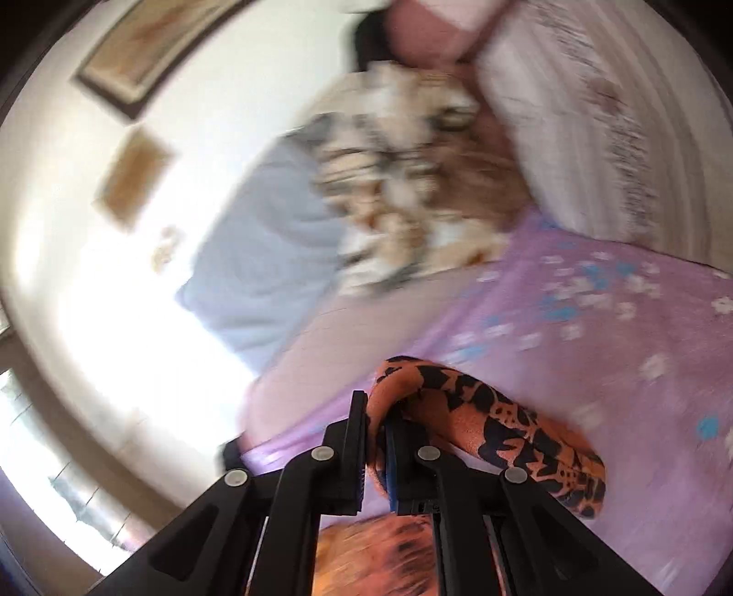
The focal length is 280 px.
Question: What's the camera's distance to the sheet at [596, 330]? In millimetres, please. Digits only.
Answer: 225

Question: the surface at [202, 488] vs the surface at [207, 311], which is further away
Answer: surface at [202, 488]

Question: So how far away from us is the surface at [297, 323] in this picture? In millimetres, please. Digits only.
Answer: 657

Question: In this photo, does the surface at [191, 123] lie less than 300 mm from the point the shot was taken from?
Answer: no

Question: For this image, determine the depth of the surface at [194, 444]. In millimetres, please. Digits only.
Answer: 932

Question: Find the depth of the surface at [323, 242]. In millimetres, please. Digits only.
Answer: 619

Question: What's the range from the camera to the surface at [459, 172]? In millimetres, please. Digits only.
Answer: 405

